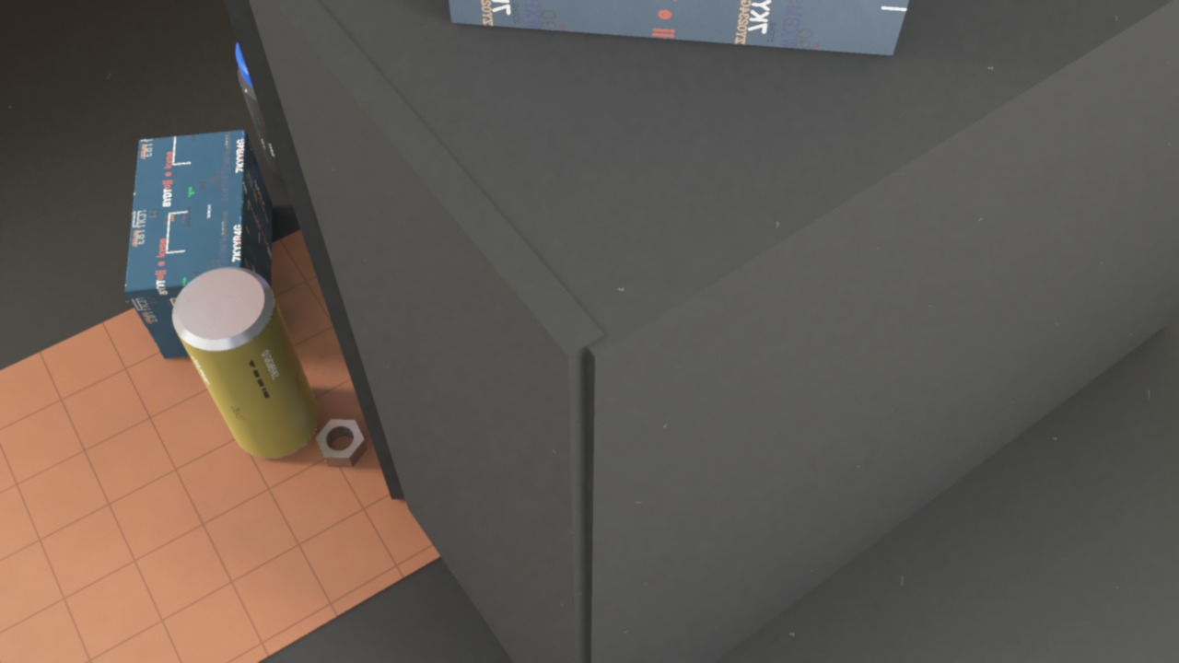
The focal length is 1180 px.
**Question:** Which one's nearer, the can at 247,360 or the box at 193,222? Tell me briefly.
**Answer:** Should be the can.

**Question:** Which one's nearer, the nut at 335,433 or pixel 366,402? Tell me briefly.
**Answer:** Should be pixel 366,402.

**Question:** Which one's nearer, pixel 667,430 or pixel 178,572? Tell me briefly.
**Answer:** Should be pixel 667,430.

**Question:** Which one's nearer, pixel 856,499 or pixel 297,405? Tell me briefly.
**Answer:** Should be pixel 856,499.

